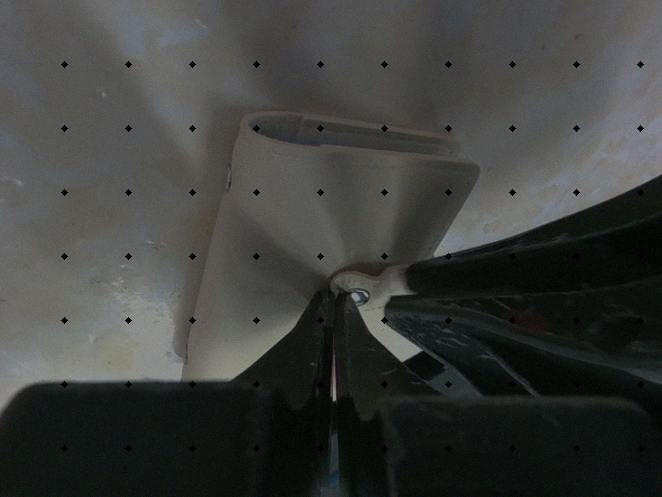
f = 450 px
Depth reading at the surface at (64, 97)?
Roughly 92 millimeters.
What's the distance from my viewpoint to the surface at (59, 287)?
123 millimeters or so.
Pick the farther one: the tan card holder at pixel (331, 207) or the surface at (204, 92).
The tan card holder at pixel (331, 207) lies farther out.
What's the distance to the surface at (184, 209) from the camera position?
About 122 millimeters from the camera.
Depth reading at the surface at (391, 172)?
Roughly 124 millimeters.
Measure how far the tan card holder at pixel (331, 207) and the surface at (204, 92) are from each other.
About 43 millimeters.
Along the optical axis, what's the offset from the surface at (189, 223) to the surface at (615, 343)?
Just about -50 millimeters.
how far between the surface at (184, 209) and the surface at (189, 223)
Around 5 millimeters, point to point.
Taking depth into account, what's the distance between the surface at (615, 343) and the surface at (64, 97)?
roughly 116 millimeters
